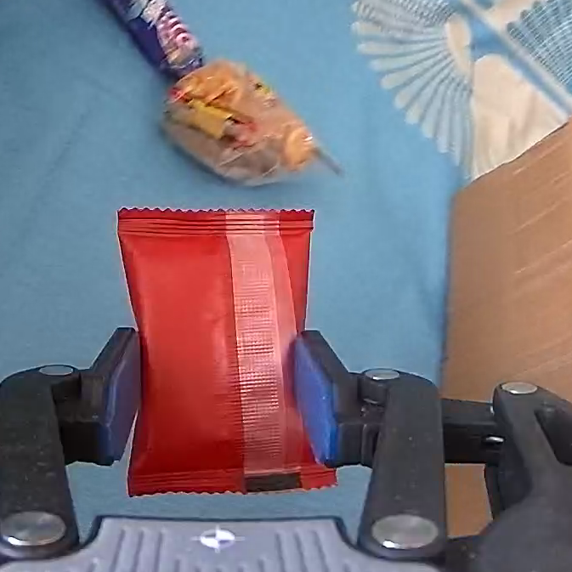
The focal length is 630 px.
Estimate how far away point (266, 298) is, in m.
0.145
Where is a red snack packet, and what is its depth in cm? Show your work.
Pixel: (215, 282)
Endpoints: (221, 210), (232, 491)
Size in the image = sqrt((232 - 221)**2 + (491 - 210)**2) = 281 px
Actual size ~ 6.8 cm
Distance from the camera = focal length * actual size / size in the image = 630 * 6.8 / 281 = 15.2 cm
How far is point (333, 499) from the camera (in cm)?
25.1
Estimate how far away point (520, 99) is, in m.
0.532
